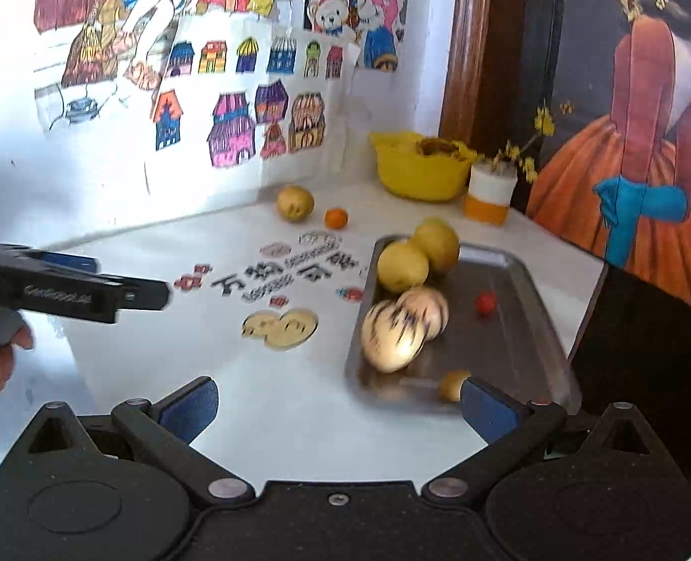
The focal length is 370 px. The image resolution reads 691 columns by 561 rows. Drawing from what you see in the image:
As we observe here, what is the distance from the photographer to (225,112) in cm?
47.0

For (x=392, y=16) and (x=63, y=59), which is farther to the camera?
(x=392, y=16)

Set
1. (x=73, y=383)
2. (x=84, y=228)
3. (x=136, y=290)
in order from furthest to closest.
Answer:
(x=84, y=228)
(x=73, y=383)
(x=136, y=290)

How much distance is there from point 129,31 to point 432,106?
624 millimetres

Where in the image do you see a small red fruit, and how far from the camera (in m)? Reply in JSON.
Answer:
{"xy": [486, 303], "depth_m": 0.383}

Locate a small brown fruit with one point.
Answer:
(453, 385)

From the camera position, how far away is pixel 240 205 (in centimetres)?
55.7

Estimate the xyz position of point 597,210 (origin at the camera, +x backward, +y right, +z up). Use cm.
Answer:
(-75.9, 61.7, 17.5)

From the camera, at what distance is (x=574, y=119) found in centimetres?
71.5

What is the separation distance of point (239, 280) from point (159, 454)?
35.3 centimetres

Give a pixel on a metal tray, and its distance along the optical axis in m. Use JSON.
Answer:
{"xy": [531, 325], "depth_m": 0.367}

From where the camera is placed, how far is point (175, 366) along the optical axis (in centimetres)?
28.5

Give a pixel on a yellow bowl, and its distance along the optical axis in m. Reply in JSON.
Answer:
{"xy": [418, 170], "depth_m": 0.616}

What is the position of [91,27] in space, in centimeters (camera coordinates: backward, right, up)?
(-27.9, -28.8, 29.3)

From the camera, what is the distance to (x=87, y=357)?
0.272m

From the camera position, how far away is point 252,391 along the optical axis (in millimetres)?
274

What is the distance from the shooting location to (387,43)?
61.9 cm

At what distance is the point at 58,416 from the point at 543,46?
3.354 ft

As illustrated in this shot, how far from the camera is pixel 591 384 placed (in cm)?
88.0

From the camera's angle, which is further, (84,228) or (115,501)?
(84,228)

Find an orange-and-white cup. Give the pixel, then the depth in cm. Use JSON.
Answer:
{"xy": [488, 192], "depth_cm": 58.4}

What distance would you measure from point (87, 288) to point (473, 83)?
75.6cm
